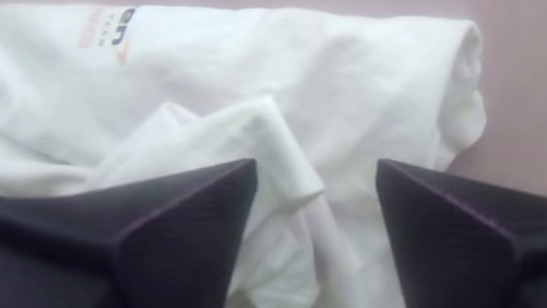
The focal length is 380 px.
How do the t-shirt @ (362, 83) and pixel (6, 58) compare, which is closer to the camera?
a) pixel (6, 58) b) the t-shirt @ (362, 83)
b

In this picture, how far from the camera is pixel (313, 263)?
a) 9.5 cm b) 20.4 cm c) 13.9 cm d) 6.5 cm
c

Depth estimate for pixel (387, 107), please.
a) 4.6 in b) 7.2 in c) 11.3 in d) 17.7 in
a

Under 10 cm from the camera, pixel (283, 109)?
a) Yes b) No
b

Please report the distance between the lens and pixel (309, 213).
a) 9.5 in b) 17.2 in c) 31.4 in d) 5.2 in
d

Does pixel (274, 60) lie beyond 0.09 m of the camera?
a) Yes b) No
a

